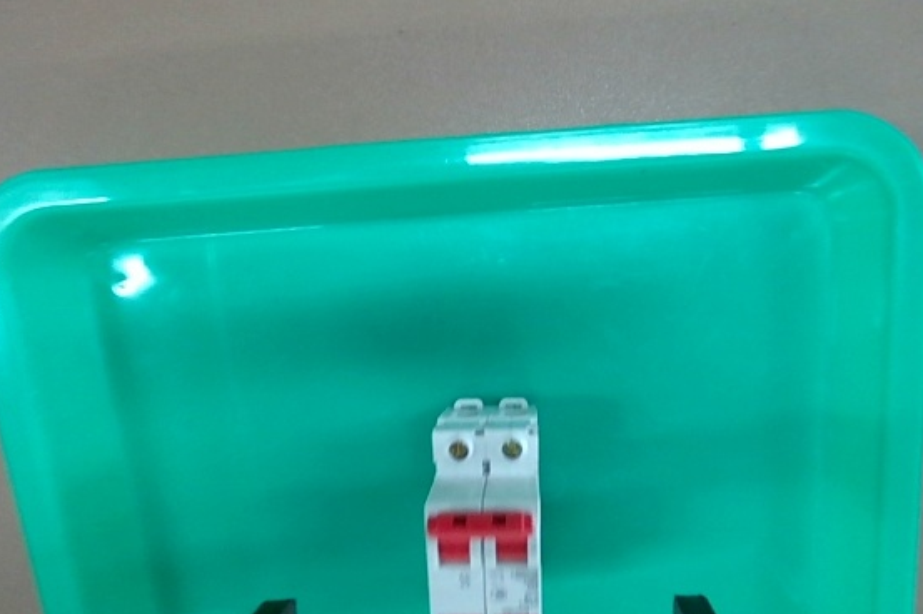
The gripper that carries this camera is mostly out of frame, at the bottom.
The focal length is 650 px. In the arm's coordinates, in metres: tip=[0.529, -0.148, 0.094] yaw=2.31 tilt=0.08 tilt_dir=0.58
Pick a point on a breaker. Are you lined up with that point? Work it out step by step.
Breaker: at (481, 509)
Spot straight below the gripper: (493, 541)
Gap right in the picture ≈ -0.003 m
Gap up in the picture ≈ 0.010 m
Picture right, in the arm's axes = (cos(yaw), sin(yaw)) = (cos(2.31), sin(2.31)) = (-0.674, 0.739)
Picture up, in the arm's axes = (-sin(yaw), cos(yaw)) = (-0.739, -0.674)
Move = gap right * picture right + gap up * picture up = -0.003 * (-0.674, 0.739) + 0.010 * (-0.739, -0.674) = (-0.005, -0.009) m
Goal = tip + move = (0.529, -0.148) + (-0.005, -0.009) = (0.524, -0.157) m
Length of the move = sqrt((-0.005)^2 + (-0.009)^2) = 0.010 m
Lined up (within 0.02 m)? 0.010 < 0.02, so yes
